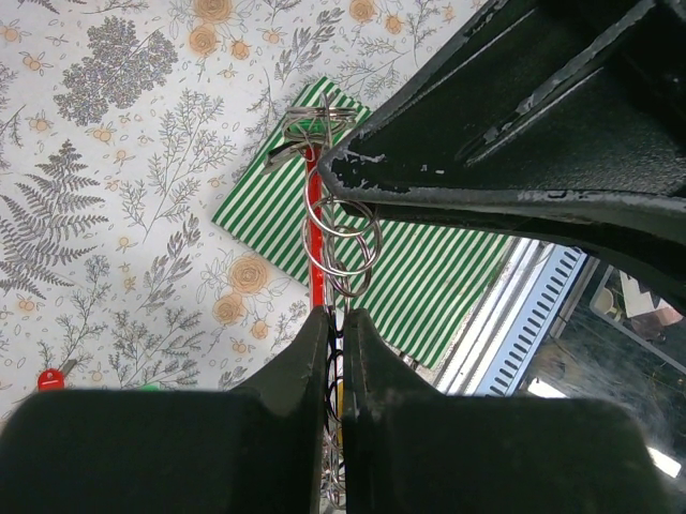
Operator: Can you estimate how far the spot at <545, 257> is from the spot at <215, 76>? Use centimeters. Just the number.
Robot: 41.4
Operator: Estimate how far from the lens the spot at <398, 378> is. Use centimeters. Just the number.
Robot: 8.2
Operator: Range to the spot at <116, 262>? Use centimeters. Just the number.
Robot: 41.1
